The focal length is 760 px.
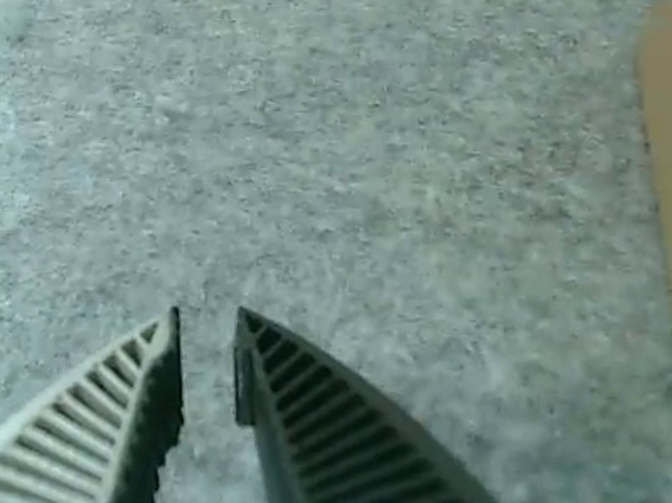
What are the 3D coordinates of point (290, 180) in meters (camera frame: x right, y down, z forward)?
(-0.015, -0.023, 0.243)

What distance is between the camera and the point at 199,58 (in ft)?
0.889

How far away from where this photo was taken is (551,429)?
0.674ft

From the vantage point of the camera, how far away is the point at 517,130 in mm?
262

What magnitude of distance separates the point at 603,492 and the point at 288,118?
145 mm

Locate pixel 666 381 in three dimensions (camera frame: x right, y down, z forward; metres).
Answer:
(0.088, 0.034, 0.216)

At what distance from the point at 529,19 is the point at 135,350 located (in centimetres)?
23.1

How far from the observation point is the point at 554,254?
0.773ft

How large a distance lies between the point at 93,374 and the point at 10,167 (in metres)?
0.153

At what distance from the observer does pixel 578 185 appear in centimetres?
25.2

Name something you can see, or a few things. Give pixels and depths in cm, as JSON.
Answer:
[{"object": "grey felt table cover", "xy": [152, 49], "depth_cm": 27.3}]

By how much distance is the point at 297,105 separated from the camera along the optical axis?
0.261 metres

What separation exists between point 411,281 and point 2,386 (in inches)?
4.65

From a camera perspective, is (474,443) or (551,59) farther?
(551,59)

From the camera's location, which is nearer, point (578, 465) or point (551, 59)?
point (578, 465)

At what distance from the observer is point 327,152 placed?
0.251 metres

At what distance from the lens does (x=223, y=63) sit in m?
0.270
